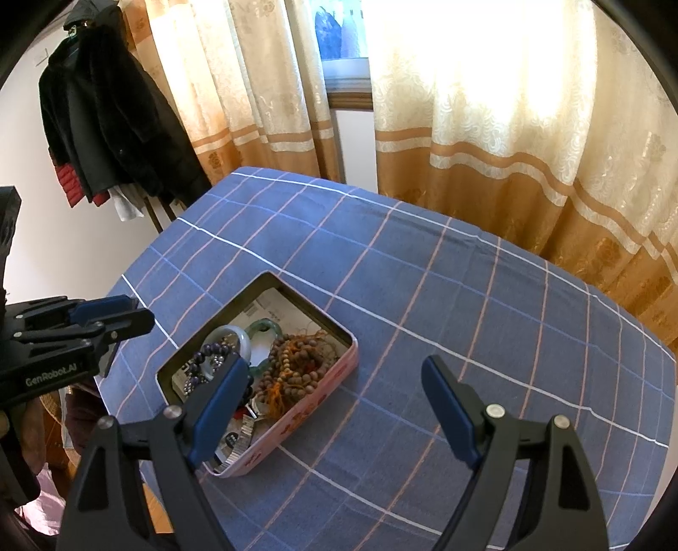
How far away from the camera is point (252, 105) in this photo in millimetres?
676

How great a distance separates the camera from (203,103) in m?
0.739

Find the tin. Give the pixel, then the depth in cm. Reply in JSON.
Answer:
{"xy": [297, 418], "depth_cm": 22.4}

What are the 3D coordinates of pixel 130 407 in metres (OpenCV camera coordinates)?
(-0.293, 0.173, 0.262)

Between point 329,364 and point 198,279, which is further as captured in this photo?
point 198,279

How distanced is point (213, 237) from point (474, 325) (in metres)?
0.442

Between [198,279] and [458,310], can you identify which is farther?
[198,279]

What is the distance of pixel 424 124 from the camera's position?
0.579 meters

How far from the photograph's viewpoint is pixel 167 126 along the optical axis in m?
0.742

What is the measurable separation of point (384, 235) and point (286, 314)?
0.180 meters

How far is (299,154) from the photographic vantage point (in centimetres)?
73.7

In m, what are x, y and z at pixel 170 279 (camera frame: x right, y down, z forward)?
(-0.284, -0.016, 0.393)

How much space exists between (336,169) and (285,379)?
2.661 feet

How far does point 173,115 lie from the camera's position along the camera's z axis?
0.779 m

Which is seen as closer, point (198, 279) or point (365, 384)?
point (365, 384)

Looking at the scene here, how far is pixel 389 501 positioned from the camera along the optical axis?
0.181 meters

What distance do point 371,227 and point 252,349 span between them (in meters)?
0.242

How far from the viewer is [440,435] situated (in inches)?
8.35
